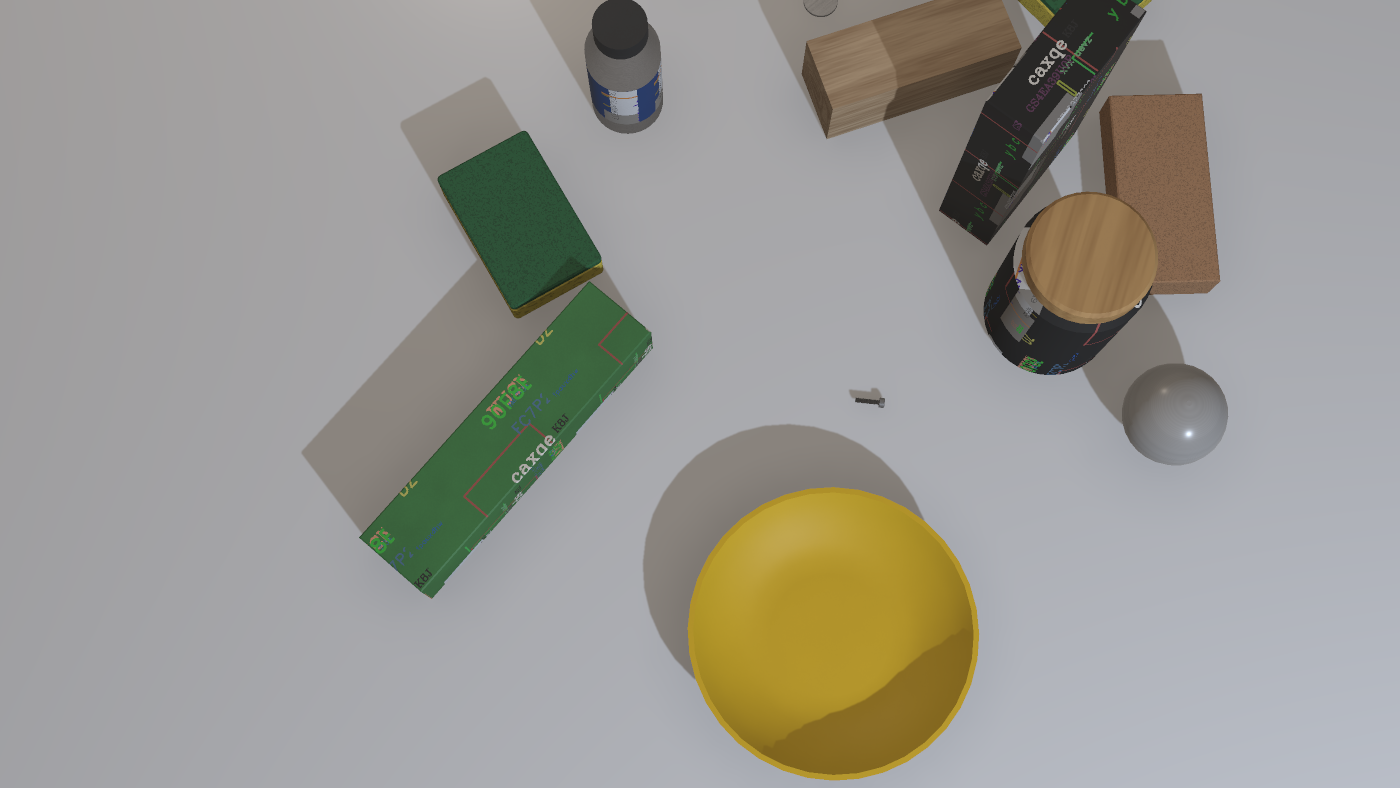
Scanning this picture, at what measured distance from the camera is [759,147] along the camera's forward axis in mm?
997

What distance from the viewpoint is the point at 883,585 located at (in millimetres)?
936

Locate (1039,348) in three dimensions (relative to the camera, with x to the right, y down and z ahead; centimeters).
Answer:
(18.4, -2.5, 91.5)

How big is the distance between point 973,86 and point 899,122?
0.048m

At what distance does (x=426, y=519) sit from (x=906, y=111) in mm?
369

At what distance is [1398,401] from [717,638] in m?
0.413

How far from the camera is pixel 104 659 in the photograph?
931 millimetres

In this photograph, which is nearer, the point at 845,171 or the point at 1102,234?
the point at 1102,234

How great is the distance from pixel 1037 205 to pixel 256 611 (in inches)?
19.85

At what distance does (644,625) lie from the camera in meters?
0.935

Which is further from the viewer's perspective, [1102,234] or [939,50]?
[939,50]

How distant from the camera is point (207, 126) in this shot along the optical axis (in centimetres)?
99.9

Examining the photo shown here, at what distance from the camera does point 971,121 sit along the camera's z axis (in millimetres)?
1001

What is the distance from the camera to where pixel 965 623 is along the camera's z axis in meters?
0.912

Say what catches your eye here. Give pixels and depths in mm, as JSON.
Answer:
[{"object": "block", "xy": [907, 61], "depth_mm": 959}, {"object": "bottle", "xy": [624, 67], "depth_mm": 917}]

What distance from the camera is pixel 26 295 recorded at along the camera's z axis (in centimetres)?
97.6

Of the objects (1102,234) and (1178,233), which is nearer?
(1102,234)

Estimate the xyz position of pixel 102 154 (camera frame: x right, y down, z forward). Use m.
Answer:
(-0.353, -0.141, 0.995)
